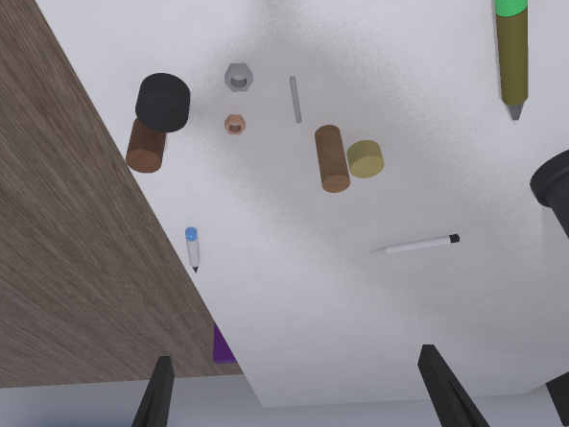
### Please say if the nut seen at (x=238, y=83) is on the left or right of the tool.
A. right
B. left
B

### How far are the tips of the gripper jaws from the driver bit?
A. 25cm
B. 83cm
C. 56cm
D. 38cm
A

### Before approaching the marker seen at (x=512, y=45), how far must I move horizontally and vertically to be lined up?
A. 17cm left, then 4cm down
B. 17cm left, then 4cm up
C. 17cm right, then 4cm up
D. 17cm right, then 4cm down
C

